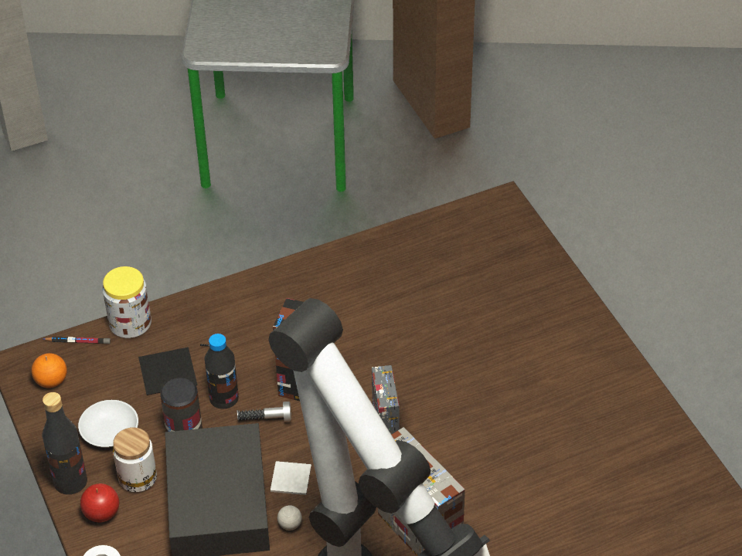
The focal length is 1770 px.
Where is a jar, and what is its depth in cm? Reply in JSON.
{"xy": [134, 459], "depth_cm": 306.2}
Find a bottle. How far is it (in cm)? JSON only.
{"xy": [221, 373], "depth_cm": 318.2}
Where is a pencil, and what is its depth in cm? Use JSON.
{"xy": [79, 340], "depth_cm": 336.4}
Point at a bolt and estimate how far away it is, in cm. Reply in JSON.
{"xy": [268, 413], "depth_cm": 321.4}
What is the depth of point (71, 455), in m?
3.056
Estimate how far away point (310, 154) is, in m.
5.035
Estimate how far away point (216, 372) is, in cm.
318.1
